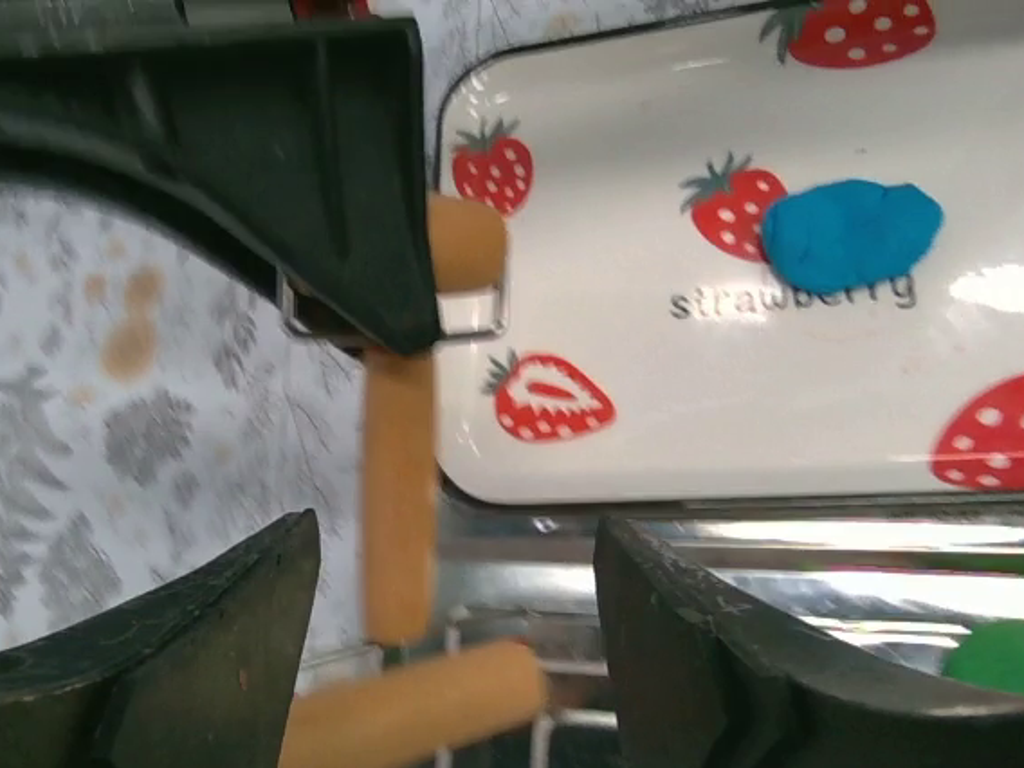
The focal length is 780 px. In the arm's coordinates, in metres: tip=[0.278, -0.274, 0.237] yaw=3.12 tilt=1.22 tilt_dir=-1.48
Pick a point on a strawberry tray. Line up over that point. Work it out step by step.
Strawberry tray: pixel (999, 374)
Spot straight below the gripper: (601, 634)
Offset right in the picture ≈ 0.178 m
Offset up in the picture ≈ 0.106 m
Picture right, in the arm's axes = (cos(yaw), sin(yaw)) = (cos(3.12), sin(3.12)) = (-1.000, 0.022)
Picture up, in the arm's axes = (-sin(yaw), cos(yaw)) = (-0.022, -1.000)
Move = offset right × picture right + offset up × picture up = 0.178 × (-1.000, 0.022) + 0.106 × (-0.022, -1.000) = (-0.180, -0.102) m
Goal = tip + move = (0.278, -0.274) + (-0.180, -0.102) = (0.098, -0.376) m
Length of the move = √((-0.180)² + (-0.102)²) = 0.207 m
Lined up already (within 0.02 m)? 0.207 ≥ 0.02, so no
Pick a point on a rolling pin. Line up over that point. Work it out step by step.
Rolling pin: pixel (469, 235)
Spot straight below the gripper: (601, 634)
Offset right in the picture ≈ -0.009 m
Offset up in the picture ≈ 0.097 m
Picture right, in the arm's axes = (cos(yaw), sin(yaw)) = (cos(3.12), sin(3.12)) = (-1.000, 0.022)
Picture up, in the arm's axes = (-sin(yaw), cos(yaw)) = (-0.022, -1.000)
Move = offset right × picture right + offset up × picture up = -0.009 × (-1.000, 0.022) + 0.097 × (-0.022, -1.000) = (0.007, -0.097) m
Goal = tip + move = (0.278, -0.274) + (0.007, -0.097) = (0.285, -0.371) m
Length of the move = √(0.007² + (-0.097)²) = 0.097 m
Lined up already (within 0.02 m)? 0.097 ≥ 0.02, so no
